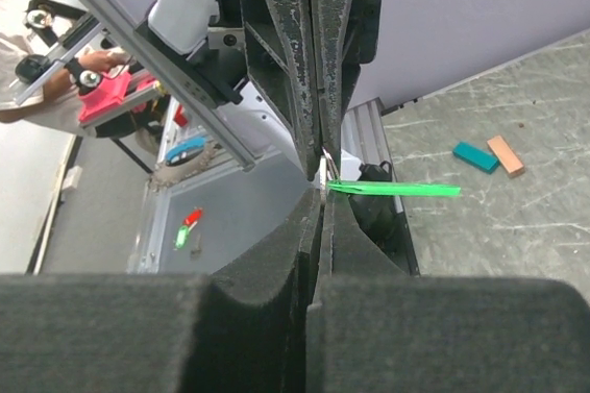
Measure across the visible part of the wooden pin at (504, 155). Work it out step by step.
Real span ≈ 7.5 cm
Opposite edges: (493, 138), (519, 175)
Span in pixels = sqrt((519 - 493)^2 + (175 - 138)^2) = 45 px
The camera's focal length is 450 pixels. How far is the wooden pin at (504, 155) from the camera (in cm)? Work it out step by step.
Distance from the camera = focal length * real span / span in pixels = 450 * 7.5 / 45 = 75.0 cm
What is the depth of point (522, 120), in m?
0.752
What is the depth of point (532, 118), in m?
0.746
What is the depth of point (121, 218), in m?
2.327
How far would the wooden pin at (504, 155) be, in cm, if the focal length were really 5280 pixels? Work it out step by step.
Distance from the camera = focal length * real span / span in pixels = 5280 * 7.5 / 45 = 880.0 cm
